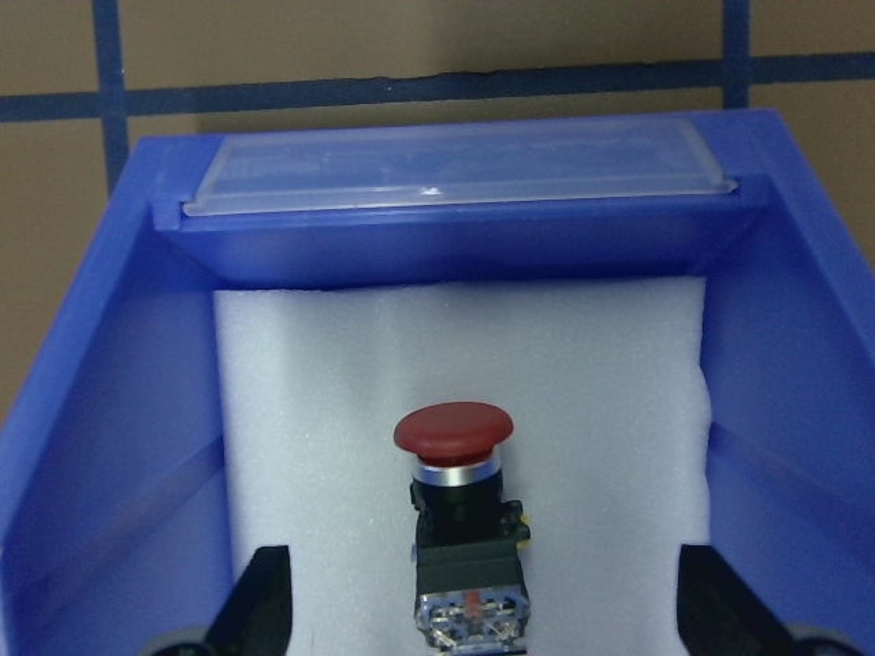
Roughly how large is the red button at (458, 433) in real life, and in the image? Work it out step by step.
Actual span ≈ 3.7 cm
Opposite edges: (396, 441), (511, 427)
Span in the image = sqrt((511 - 396)^2 + (441 - 427)^2) = 116 px
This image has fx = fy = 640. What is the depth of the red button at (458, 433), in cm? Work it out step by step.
Distance from the camera = focal length * actual span / span in the image = 640 * 3.7 / 116 = 20.4 cm
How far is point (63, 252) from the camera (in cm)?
25.5
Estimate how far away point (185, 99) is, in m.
0.245
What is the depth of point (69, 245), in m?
0.254
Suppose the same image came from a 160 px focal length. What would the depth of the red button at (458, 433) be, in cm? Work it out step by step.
Distance from the camera = focal length * actual span / span in the image = 160 * 3.7 / 116 = 5.1 cm
